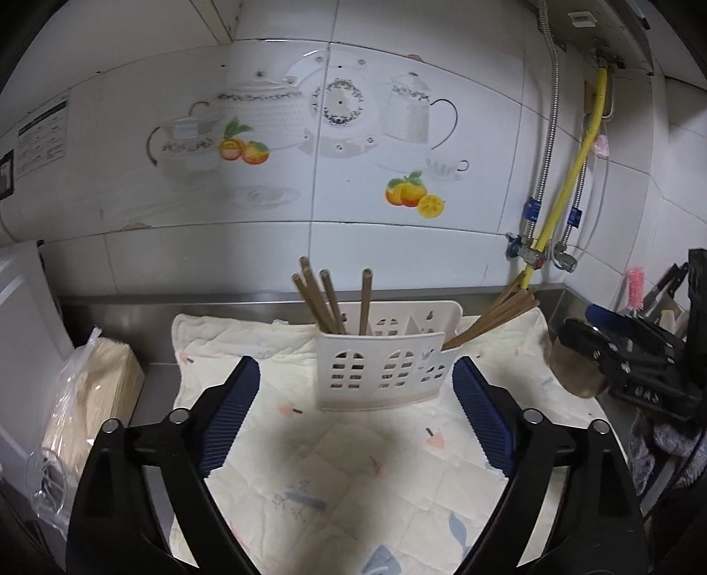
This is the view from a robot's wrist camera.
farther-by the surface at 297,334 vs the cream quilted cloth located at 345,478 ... 0.116 m
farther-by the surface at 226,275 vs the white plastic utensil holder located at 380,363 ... 0.051 m
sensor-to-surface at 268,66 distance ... 0.238 m
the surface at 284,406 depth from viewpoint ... 0.340 m
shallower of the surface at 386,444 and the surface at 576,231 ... the surface at 386,444
